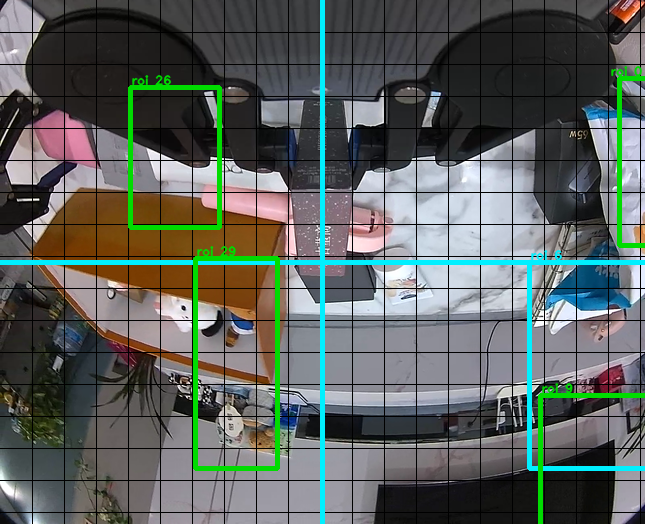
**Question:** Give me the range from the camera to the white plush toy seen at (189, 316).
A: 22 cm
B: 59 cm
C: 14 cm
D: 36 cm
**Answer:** D

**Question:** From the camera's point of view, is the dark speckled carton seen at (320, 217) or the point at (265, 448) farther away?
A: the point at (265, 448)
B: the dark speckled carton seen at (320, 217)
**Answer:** A

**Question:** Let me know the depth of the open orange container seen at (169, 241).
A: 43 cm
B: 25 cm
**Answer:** B

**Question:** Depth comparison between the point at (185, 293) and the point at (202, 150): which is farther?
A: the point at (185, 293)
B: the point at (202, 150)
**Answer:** A

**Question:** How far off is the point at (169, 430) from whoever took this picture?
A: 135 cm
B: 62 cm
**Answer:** A

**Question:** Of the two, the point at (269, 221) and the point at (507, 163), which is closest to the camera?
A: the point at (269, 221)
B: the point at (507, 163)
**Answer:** B

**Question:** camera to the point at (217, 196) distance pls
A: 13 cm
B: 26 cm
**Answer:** B

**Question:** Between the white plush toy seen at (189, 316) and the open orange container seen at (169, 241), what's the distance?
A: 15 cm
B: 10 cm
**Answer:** A

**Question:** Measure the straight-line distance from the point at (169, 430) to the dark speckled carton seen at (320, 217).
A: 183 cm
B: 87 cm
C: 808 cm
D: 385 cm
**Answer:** A

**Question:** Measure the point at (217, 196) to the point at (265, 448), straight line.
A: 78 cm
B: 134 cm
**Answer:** B

